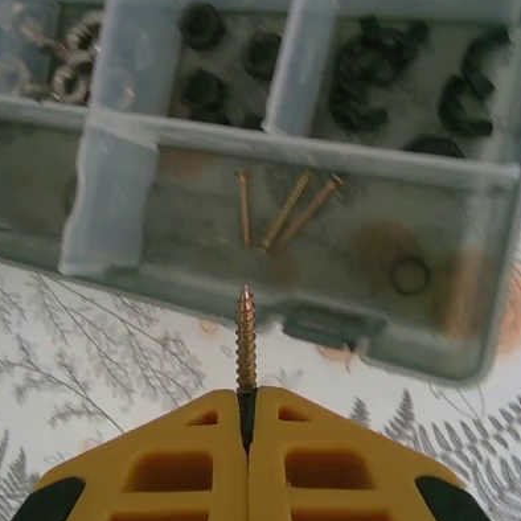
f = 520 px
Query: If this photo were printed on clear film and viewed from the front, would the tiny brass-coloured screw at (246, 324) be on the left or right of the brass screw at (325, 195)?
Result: left
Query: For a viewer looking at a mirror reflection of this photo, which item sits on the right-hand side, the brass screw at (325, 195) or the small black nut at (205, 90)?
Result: the small black nut
